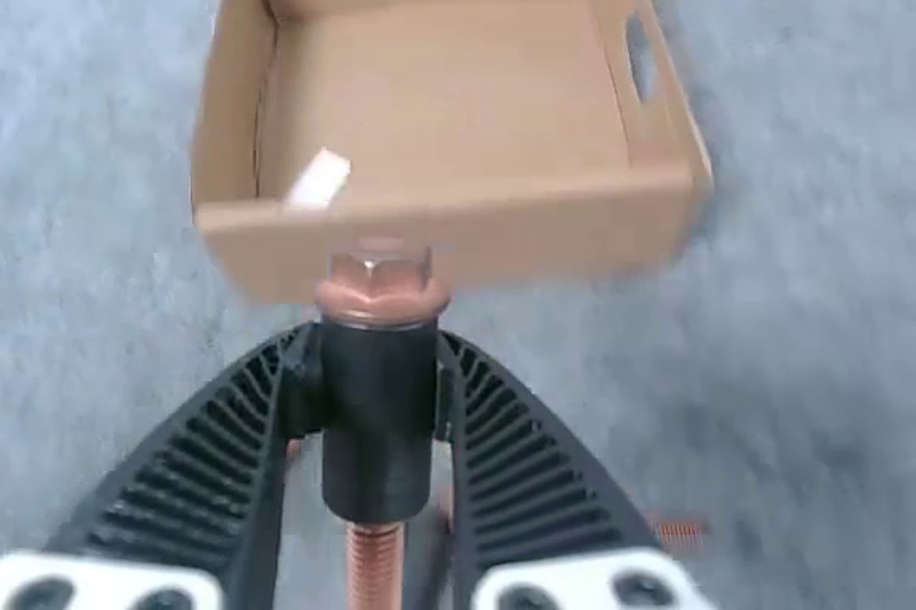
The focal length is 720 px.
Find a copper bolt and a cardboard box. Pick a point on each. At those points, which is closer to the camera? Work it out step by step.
Copper bolt: pixel (377, 288), depth ≈ 11.5 cm
Cardboard box: pixel (436, 228), depth ≈ 26.5 cm
Depths: 11.5 < 26.5
Closer: copper bolt
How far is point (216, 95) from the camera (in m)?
0.323
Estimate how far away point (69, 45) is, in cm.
43.3
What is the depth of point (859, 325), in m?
0.292
